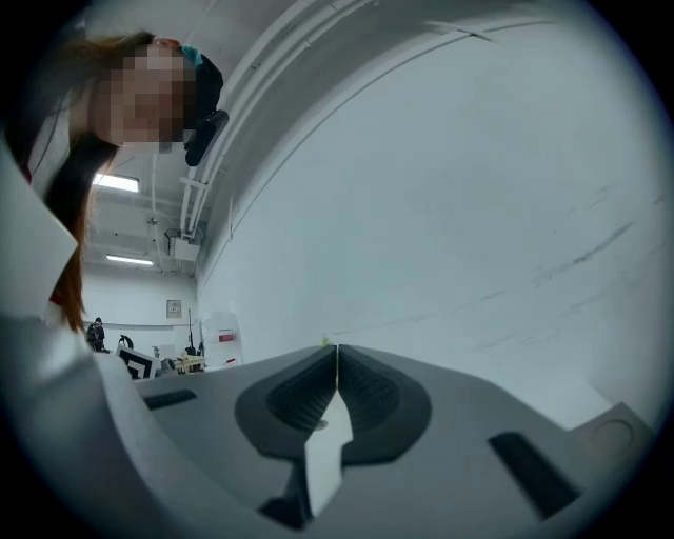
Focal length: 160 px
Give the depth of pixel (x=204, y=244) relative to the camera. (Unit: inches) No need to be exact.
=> About 95 inches
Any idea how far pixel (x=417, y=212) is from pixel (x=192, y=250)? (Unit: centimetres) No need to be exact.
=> About 323 centimetres
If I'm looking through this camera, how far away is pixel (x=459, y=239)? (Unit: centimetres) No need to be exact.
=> About 31 centimetres
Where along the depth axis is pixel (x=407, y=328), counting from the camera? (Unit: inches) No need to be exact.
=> About 14 inches
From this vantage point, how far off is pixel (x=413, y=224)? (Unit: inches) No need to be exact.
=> About 15 inches
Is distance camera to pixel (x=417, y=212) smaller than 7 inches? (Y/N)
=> N
